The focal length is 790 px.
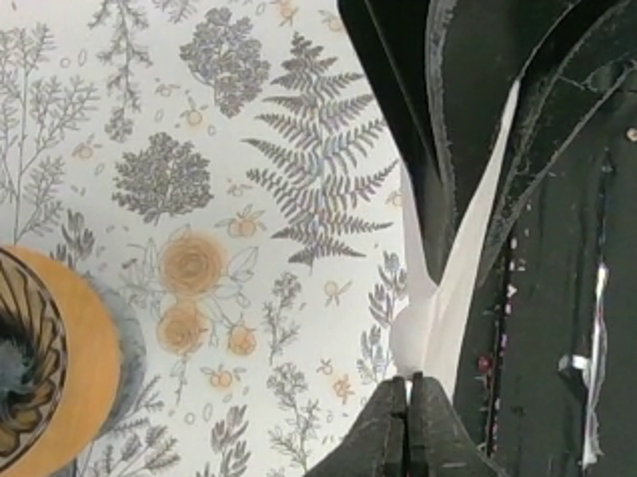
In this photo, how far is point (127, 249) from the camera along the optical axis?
51.7cm

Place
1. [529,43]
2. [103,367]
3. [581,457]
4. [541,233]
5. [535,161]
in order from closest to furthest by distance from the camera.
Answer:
[529,43], [535,161], [103,367], [581,457], [541,233]

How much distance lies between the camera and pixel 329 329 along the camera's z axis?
19.86 inches

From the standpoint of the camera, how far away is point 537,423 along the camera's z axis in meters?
0.487

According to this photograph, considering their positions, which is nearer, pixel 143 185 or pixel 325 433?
pixel 325 433

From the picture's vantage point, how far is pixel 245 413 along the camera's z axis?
495 mm

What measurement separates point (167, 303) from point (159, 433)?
3.19 inches

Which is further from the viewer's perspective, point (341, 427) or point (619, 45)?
point (341, 427)

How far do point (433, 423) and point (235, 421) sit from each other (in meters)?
0.397

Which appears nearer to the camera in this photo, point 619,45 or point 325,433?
point 619,45

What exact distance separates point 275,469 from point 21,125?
10.76 inches

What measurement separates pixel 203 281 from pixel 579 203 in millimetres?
253

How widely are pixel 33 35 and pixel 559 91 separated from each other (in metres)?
0.470

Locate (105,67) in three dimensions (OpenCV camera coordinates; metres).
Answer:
(-0.137, -0.111, 0.541)

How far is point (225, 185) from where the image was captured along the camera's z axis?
0.524 metres

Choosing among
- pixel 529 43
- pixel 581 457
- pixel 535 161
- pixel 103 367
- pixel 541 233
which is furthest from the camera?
pixel 541 233

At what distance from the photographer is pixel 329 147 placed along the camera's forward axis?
52.8 cm

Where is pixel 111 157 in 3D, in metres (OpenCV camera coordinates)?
(-0.131, -0.051, 0.529)

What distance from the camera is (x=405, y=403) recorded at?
0.125m

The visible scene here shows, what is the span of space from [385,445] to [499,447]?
1.344 feet

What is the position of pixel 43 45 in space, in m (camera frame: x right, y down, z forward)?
(-0.177, -0.124, 0.544)

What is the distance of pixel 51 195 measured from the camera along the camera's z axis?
52.4 centimetres

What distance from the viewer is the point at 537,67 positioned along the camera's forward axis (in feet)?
0.466
